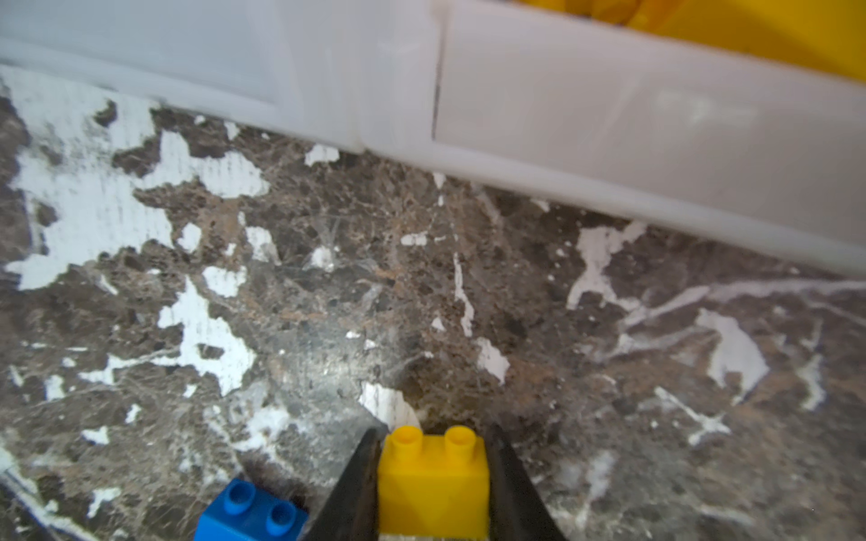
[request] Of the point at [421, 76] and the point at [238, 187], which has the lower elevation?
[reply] the point at [238, 187]
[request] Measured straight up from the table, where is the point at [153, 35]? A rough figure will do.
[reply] 4 centimetres
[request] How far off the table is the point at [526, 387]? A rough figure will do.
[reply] 0 centimetres
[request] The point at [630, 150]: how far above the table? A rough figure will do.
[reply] 4 centimetres
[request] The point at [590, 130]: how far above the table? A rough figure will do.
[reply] 4 centimetres
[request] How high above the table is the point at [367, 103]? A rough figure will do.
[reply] 4 centimetres
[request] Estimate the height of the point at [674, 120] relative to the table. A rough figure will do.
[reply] 4 centimetres
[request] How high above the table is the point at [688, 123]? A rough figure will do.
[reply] 4 centimetres
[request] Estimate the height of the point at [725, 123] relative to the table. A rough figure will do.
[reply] 4 centimetres
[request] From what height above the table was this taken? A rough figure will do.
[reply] 9 centimetres
